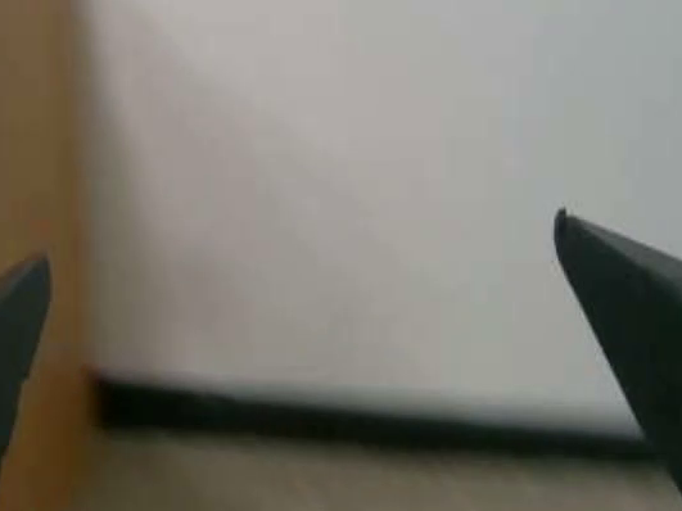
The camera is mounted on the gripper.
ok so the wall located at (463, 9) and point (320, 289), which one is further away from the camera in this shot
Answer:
Point (320, 289)
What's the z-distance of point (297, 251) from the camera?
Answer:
About 73.5 centimeters
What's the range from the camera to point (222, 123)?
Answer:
About 67.8 centimeters
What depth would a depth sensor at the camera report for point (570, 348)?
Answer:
About 79.4 centimeters
